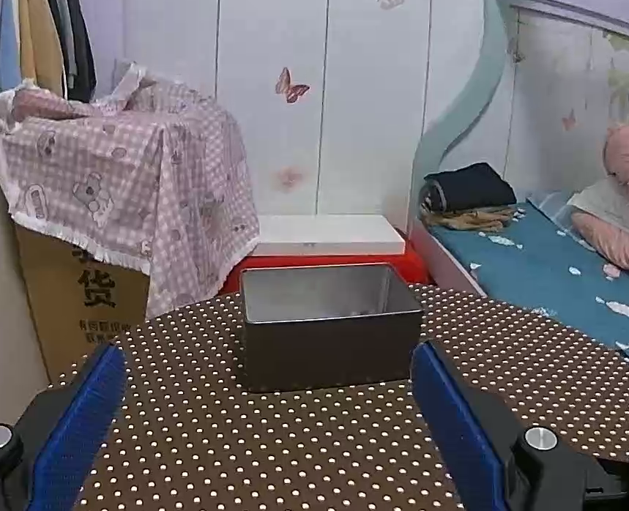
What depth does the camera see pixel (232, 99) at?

161 centimeters

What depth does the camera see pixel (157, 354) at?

39 centimeters

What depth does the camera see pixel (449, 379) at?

10 centimeters

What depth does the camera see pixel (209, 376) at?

37 centimeters

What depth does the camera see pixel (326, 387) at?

37 centimeters

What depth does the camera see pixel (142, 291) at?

106 centimeters

